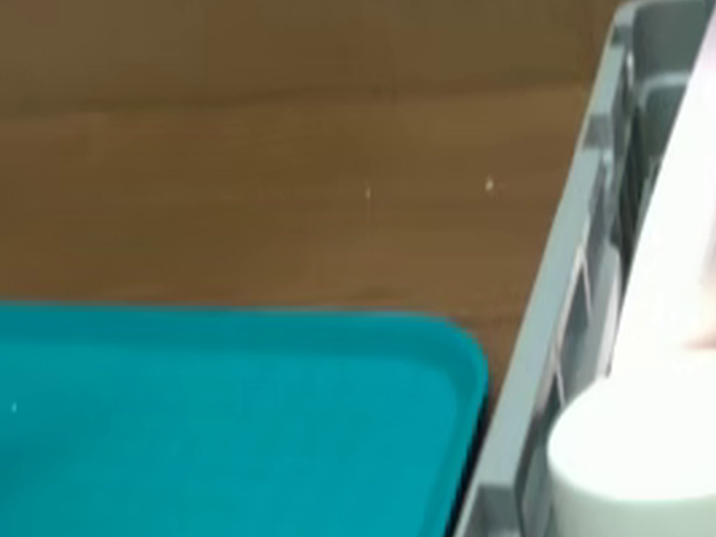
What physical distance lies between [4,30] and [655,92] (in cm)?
57.5

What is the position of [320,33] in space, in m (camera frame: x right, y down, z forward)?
(-0.027, -0.174, 0.664)

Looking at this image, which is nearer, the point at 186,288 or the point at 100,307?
the point at 100,307

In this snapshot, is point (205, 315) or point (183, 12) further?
point (183, 12)

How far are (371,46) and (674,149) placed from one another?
1.145ft

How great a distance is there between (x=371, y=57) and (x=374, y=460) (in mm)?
392

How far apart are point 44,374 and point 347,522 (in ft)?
0.67

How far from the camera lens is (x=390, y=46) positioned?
650mm

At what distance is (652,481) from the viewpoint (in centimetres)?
16.5

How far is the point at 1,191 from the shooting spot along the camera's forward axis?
0.67 metres

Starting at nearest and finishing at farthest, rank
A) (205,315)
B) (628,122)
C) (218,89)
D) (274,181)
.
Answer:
(628,122)
(205,315)
(274,181)
(218,89)

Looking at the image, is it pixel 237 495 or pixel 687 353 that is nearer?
pixel 687 353

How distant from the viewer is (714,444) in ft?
0.55

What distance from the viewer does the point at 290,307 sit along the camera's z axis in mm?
455

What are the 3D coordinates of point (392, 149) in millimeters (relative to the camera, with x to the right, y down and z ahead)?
(24, -79, 587)

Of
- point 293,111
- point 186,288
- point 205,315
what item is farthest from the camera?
point 293,111

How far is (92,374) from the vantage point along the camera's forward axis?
1.434 feet

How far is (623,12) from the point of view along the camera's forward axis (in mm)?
419

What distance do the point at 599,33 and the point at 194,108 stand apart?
0.33 meters

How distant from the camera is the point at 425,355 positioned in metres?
0.39

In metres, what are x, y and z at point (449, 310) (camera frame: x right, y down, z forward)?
(0.045, 0.021, 0.423)

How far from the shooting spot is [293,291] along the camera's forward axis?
467 mm

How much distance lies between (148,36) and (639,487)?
642 millimetres
